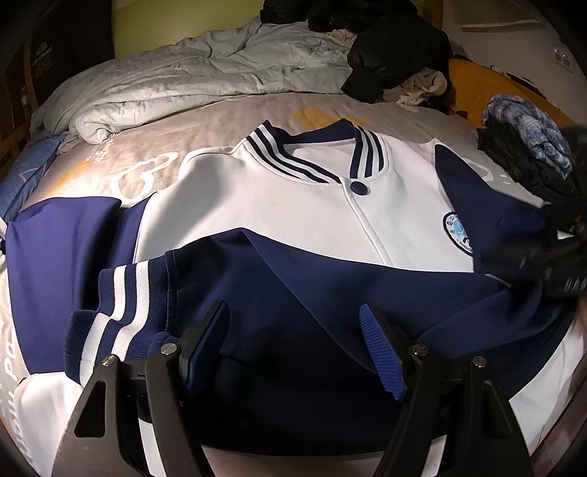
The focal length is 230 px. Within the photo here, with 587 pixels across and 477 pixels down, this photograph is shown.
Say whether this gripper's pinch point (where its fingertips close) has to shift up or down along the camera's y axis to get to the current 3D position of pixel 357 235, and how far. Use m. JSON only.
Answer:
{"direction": "up", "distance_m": 0.042}

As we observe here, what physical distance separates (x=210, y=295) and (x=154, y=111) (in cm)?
54.2

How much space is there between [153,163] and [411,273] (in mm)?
373

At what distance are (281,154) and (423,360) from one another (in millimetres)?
256

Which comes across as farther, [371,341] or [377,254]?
[377,254]

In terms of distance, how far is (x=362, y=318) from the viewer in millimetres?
108

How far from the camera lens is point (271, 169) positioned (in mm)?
234

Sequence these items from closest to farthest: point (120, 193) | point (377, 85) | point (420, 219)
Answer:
point (420, 219), point (120, 193), point (377, 85)

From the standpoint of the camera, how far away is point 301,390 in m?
0.096

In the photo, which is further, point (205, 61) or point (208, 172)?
point (205, 61)

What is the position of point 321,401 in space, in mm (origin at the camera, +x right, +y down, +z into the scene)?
(15, 78, 91)

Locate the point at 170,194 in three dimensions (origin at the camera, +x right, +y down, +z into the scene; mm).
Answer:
(-112, -46, 183)

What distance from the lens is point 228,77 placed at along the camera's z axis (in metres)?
0.470

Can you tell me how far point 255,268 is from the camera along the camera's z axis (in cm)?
14.6

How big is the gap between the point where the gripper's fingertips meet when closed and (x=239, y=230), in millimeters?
67

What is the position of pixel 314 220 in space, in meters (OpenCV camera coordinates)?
(0.019, -0.020, 0.185)

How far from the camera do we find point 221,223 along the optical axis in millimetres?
186

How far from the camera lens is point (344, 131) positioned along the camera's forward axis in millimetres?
283

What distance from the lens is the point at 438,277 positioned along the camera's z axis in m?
0.131

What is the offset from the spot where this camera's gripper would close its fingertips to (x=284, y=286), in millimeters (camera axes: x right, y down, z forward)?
(-4, -10, 4)

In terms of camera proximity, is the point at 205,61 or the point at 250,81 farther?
the point at 205,61

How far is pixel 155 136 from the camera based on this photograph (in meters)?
0.372

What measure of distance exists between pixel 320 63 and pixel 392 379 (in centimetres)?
72.7

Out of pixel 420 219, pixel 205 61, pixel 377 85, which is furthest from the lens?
pixel 205 61

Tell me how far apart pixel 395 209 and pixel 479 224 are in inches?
3.58

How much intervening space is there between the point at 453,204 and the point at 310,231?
162 millimetres

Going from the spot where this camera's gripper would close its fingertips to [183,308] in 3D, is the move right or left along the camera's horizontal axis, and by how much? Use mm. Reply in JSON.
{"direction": "left", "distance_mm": 68}
